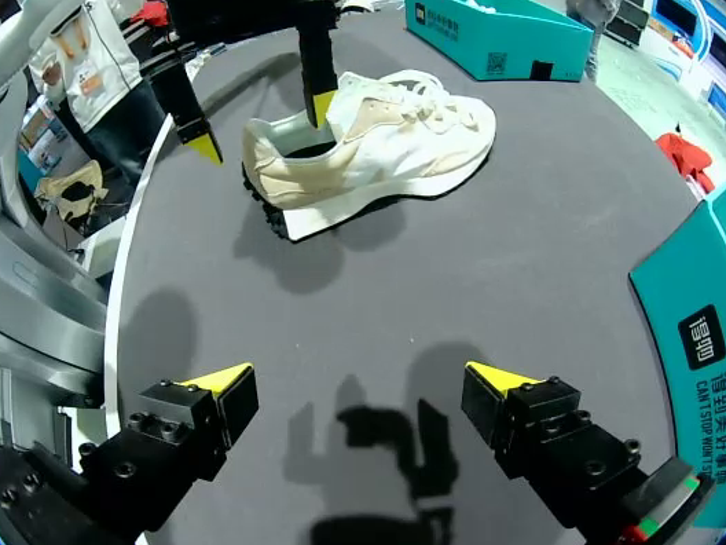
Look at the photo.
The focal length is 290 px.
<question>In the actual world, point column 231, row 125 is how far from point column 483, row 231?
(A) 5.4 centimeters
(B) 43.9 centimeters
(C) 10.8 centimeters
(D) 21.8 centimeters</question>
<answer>B</answer>
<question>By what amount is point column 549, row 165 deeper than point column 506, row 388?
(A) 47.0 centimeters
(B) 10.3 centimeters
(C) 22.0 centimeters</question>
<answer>C</answer>
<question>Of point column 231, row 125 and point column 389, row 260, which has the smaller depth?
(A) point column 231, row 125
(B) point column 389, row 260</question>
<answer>B</answer>
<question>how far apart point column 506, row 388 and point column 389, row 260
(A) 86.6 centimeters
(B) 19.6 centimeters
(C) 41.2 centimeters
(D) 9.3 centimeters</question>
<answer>B</answer>
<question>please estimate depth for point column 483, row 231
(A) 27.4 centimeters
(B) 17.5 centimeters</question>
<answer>A</answer>
